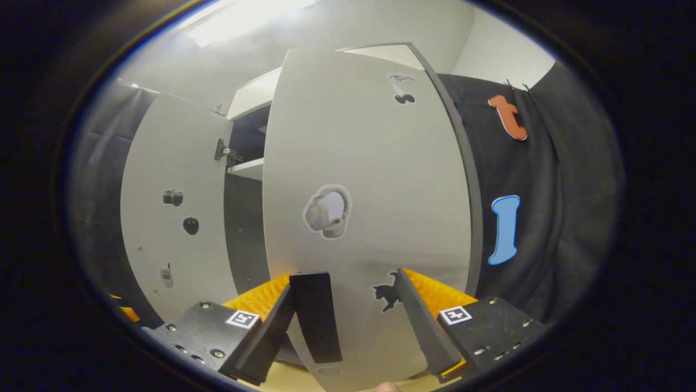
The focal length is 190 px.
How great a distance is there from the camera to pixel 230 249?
363 mm

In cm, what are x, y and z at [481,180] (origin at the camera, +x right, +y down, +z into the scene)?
(47.5, -6.3, 52.1)

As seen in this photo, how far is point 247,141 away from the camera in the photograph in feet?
1.463

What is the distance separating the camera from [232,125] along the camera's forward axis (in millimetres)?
382

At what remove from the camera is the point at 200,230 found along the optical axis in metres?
0.282

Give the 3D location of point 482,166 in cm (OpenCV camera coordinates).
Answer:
(49.1, -12.2, 52.2)

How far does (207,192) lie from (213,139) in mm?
145

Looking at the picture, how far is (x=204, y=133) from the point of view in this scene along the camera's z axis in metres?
0.294

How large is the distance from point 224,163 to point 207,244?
0.218 m

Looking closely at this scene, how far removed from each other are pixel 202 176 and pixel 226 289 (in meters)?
0.302

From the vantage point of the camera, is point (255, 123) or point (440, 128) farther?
point (255, 123)

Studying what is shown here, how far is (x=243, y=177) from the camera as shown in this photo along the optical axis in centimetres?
43.9

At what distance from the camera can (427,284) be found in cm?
11.2

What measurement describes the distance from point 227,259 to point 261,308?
0.360 meters

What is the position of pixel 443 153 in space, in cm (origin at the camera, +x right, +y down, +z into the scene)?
(12.2, -6.2, 20.3)

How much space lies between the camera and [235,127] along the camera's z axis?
0.395 metres

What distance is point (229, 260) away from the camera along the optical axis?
0.350 metres

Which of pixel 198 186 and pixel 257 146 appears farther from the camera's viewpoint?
pixel 257 146

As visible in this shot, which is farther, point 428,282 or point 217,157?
point 217,157

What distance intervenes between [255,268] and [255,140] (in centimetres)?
42.4

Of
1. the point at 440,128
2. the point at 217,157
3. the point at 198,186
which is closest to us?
the point at 440,128

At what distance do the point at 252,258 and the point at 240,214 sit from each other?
14.3 centimetres

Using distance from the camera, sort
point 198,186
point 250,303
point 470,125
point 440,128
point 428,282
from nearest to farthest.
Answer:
point 250,303
point 428,282
point 440,128
point 198,186
point 470,125
